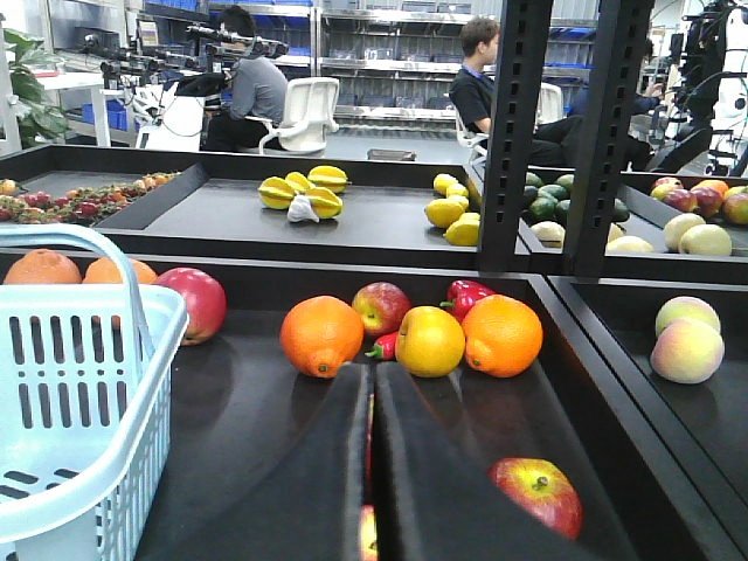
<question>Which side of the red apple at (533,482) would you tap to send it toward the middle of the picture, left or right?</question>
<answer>right</answer>
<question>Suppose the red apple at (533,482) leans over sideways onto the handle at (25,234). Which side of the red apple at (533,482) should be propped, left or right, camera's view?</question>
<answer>left</answer>
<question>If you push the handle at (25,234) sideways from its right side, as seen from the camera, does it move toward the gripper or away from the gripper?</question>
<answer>away from the gripper</answer>
